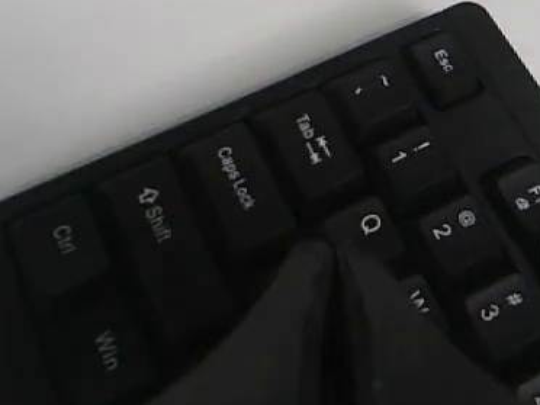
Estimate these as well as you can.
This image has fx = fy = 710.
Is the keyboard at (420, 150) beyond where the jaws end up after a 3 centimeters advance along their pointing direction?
Yes.
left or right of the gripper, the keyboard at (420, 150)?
Right, I think.
